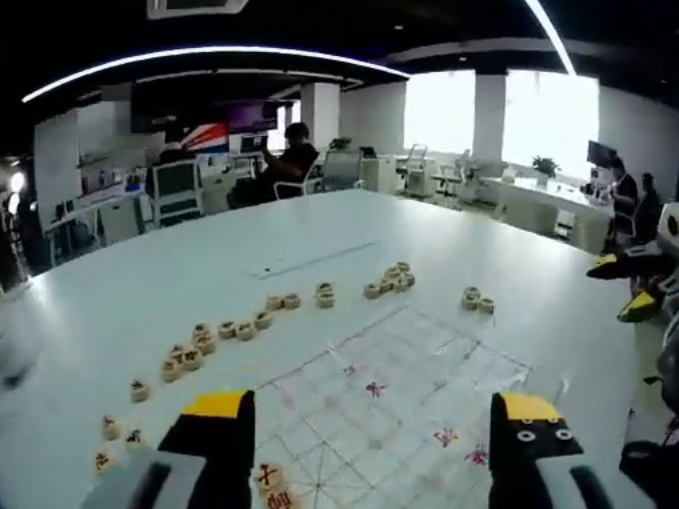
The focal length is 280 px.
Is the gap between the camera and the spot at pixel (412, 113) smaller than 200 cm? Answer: no
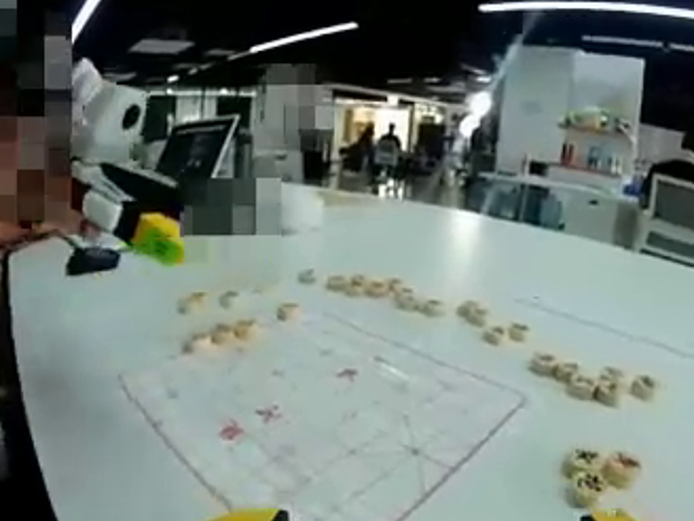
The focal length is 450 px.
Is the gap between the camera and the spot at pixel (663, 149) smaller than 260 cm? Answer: no
